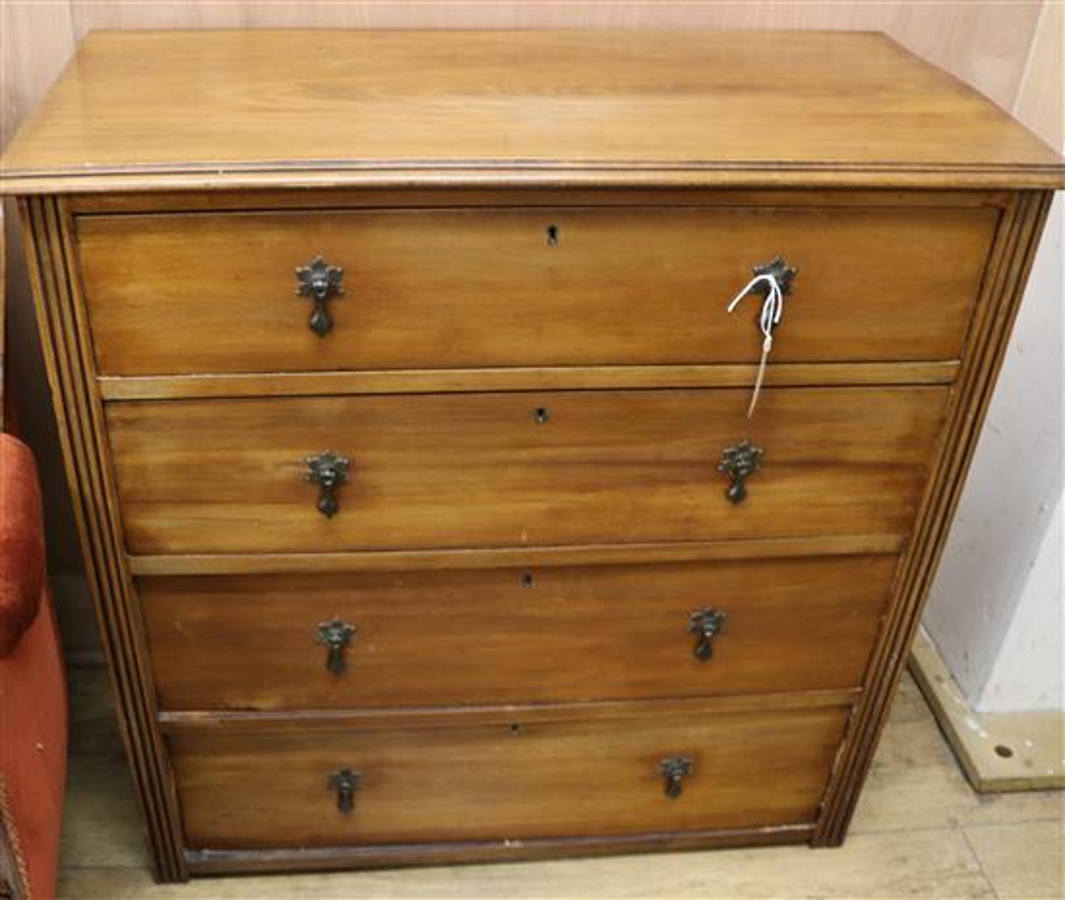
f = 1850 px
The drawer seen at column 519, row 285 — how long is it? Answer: 0.9 m
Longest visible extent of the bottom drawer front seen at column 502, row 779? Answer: 0.8 m
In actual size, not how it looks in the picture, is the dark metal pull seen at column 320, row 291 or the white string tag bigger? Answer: the white string tag
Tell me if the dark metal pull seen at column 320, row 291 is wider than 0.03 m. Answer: yes
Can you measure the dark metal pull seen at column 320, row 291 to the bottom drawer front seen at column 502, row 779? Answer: 0.8 m
